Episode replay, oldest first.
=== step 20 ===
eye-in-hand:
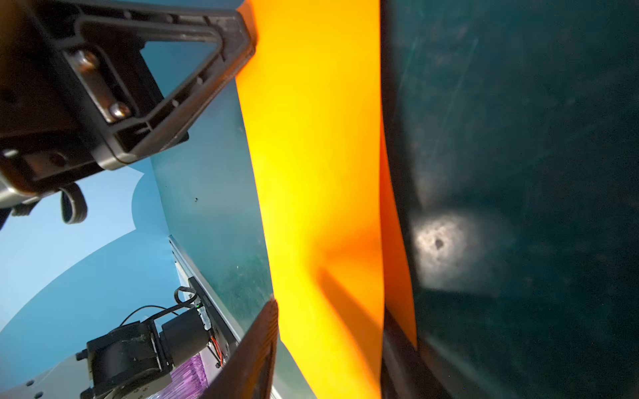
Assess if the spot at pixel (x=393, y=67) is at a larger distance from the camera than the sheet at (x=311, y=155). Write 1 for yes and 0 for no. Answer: 0
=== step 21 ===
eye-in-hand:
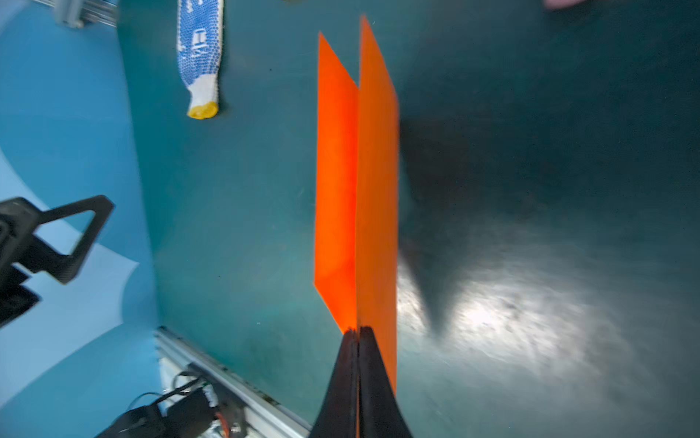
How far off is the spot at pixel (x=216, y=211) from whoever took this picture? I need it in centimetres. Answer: The distance from the camera to the spot at pixel (x=216, y=211) is 37.9 centimeters.
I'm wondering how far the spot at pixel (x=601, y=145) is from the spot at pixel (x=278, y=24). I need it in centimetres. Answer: The spot at pixel (x=278, y=24) and the spot at pixel (x=601, y=145) are 28.1 centimeters apart.
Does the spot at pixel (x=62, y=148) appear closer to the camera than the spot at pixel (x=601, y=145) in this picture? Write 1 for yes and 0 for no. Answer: 0
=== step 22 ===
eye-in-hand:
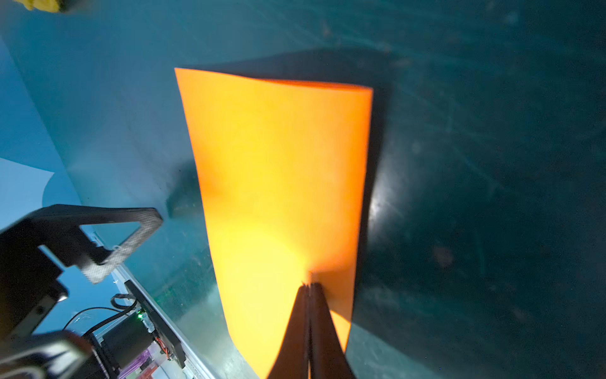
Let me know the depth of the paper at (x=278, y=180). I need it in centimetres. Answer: The estimated depth of the paper at (x=278, y=180) from the camera is 8.2 centimeters.
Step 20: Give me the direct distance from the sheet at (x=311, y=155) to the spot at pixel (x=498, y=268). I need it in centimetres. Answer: The Euclidean distance from the sheet at (x=311, y=155) to the spot at pixel (x=498, y=268) measures 7.2 centimeters.
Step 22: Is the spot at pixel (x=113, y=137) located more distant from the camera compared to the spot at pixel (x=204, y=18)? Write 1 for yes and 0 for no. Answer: 1
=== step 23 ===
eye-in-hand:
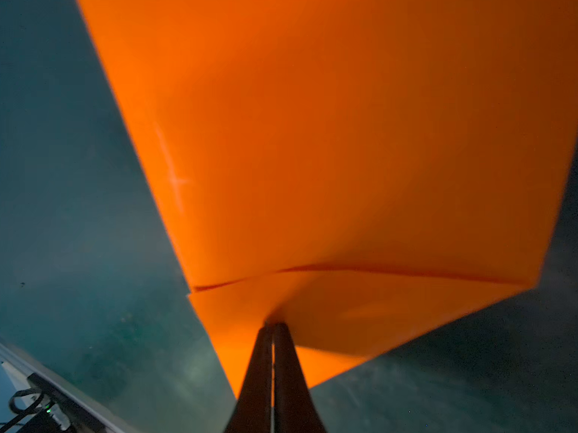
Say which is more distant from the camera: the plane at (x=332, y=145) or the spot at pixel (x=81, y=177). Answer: Depth comparison of the plane at (x=332, y=145) and the spot at pixel (x=81, y=177): the farther is the spot at pixel (x=81, y=177).
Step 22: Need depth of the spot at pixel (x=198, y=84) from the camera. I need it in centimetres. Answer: The estimated depth of the spot at pixel (x=198, y=84) from the camera is 9.1 centimeters.
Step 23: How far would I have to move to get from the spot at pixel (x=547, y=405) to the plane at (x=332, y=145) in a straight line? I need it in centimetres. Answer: The distance of the spot at pixel (x=547, y=405) from the plane at (x=332, y=145) is about 9.1 centimeters.
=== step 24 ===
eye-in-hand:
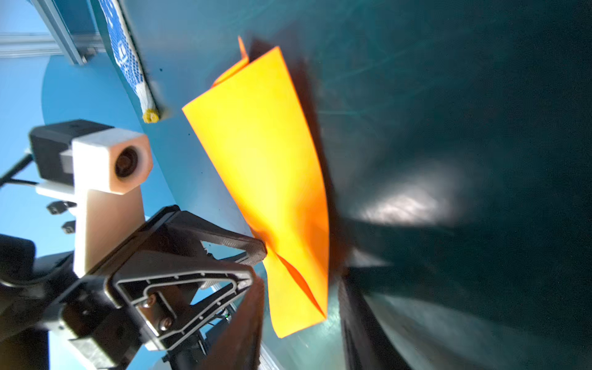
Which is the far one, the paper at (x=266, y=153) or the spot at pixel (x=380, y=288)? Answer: Of the paper at (x=266, y=153) and the spot at pixel (x=380, y=288), the more remote from the camera is the paper at (x=266, y=153).
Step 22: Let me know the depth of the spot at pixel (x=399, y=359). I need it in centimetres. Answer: Measured from the camera, the spot at pixel (x=399, y=359) is 8.2 centimeters away.
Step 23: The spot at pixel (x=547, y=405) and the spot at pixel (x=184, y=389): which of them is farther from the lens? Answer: Between the spot at pixel (x=184, y=389) and the spot at pixel (x=547, y=405), the one that lies farther from the camera is the spot at pixel (x=184, y=389).
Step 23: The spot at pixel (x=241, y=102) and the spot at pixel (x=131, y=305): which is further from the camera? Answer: Between the spot at pixel (x=241, y=102) and the spot at pixel (x=131, y=305), the more distant from the lens is the spot at pixel (x=131, y=305).
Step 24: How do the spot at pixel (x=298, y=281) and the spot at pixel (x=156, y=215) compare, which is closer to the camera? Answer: Comparing the spot at pixel (x=298, y=281) with the spot at pixel (x=156, y=215), the nearer to the camera is the spot at pixel (x=298, y=281).
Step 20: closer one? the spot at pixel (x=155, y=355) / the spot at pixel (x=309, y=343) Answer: Of the spot at pixel (x=309, y=343) and the spot at pixel (x=155, y=355), the one nearer the lens is the spot at pixel (x=309, y=343).
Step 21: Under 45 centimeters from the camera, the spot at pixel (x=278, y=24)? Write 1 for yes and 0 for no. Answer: 1
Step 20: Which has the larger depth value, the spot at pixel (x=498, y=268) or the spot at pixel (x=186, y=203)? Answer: Of the two, the spot at pixel (x=498, y=268) and the spot at pixel (x=186, y=203), the farther is the spot at pixel (x=186, y=203).
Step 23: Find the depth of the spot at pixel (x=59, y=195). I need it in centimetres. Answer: Seen from the camera, the spot at pixel (x=59, y=195) lies at a depth of 14.6 centimeters.
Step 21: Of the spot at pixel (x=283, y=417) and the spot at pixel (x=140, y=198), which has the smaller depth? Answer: Between the spot at pixel (x=283, y=417) and the spot at pixel (x=140, y=198), the one that comes first in depth is the spot at pixel (x=283, y=417).
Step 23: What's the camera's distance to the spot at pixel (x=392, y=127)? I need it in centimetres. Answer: The depth of the spot at pixel (x=392, y=127) is 6.5 centimeters.
